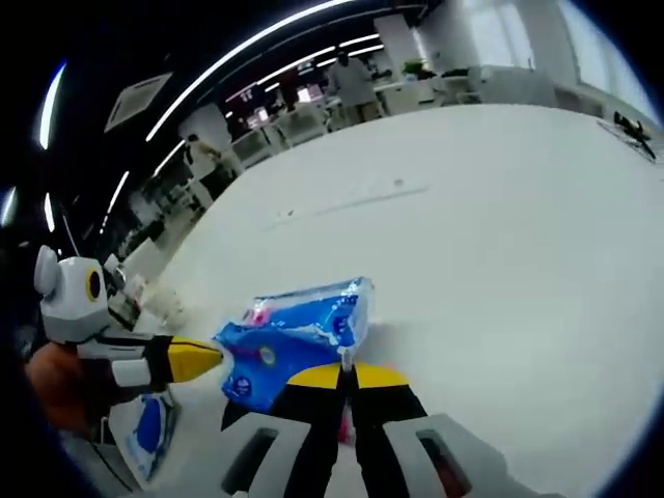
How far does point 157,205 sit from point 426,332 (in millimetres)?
5220

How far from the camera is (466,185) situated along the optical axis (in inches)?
10.71

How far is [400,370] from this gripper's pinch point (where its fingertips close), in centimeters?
5.3

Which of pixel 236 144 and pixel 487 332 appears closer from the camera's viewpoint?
pixel 487 332

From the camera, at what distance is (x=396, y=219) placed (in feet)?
0.904

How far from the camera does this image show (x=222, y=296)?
30.7cm

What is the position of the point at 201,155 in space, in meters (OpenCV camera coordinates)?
(-2.054, -1.528, 2.486)

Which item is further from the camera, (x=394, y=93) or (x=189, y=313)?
(x=394, y=93)

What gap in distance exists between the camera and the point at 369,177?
0.384 metres

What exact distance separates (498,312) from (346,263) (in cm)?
17.2

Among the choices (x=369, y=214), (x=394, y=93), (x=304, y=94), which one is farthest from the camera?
(x=304, y=94)

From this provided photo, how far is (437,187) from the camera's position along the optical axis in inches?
11.52

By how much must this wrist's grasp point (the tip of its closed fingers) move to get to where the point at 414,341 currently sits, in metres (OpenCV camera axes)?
(0.048, 0.012, 0.036)

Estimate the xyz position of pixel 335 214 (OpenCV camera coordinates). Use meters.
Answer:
(-0.009, -0.070, 0.338)

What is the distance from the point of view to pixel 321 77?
2.288m

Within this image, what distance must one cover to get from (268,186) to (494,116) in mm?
734

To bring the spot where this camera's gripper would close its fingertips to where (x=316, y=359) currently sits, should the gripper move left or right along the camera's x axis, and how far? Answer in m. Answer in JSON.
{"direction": "left", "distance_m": 0.026}

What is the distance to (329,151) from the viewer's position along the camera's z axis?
0.598 meters

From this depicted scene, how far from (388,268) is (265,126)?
3146 mm

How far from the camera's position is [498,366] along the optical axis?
119mm

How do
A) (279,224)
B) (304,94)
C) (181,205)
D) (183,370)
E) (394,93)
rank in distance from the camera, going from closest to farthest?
(183,370) → (279,224) → (394,93) → (304,94) → (181,205)

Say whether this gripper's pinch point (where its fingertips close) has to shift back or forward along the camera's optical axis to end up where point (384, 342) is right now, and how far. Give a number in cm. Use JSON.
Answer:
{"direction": "forward", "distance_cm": 4.6}

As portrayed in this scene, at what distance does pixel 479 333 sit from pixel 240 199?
684mm

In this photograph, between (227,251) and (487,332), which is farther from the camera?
(227,251)

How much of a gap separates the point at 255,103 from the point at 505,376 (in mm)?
3707

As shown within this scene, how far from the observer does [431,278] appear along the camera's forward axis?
0.198 meters

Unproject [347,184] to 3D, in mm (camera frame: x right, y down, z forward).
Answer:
(10, -142, 399)
